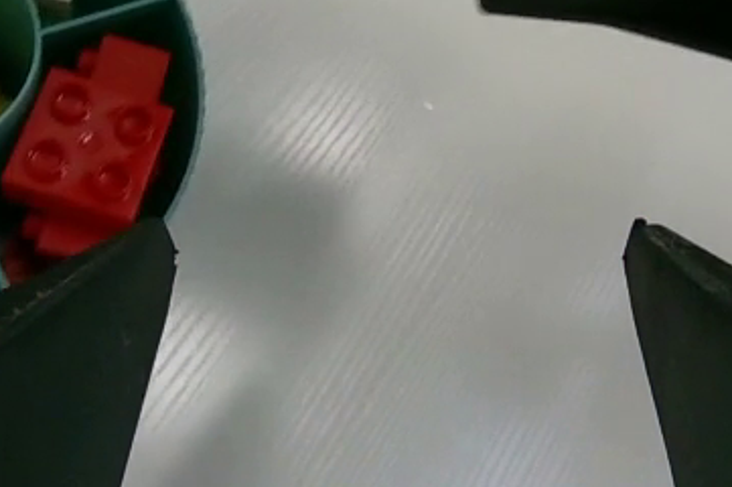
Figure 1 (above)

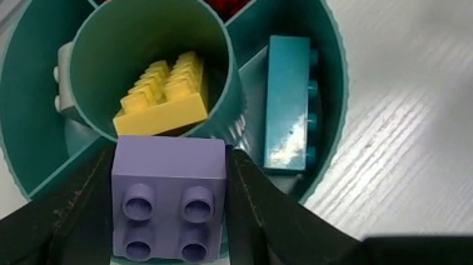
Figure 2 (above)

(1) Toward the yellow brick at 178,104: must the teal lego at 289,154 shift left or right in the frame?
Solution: left
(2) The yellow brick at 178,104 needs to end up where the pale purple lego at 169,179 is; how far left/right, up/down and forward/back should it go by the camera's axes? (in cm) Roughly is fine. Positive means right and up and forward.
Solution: +0, -2, -4
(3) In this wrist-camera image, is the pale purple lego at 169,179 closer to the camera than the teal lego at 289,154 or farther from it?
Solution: closer
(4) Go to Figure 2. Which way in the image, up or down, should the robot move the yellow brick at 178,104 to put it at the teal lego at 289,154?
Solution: down
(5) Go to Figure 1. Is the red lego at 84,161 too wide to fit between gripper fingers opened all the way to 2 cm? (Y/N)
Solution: Y
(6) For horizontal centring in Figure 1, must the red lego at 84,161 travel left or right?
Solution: right
